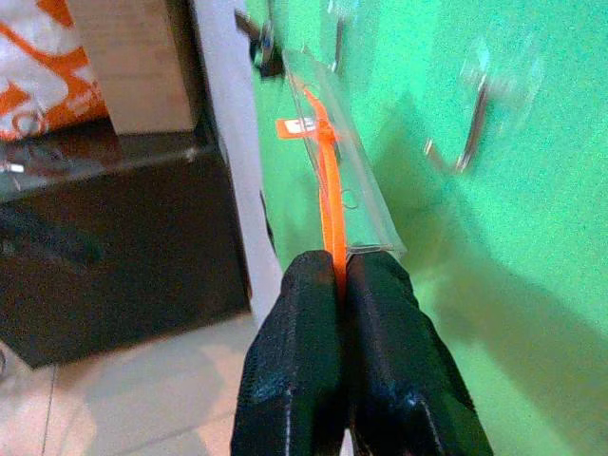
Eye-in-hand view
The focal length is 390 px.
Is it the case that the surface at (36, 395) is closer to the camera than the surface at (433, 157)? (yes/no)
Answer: no
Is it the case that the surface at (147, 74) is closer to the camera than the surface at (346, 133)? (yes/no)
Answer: no
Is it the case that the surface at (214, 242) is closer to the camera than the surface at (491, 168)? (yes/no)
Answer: no
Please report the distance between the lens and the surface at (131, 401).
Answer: 893mm
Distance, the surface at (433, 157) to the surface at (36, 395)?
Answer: 1134mm
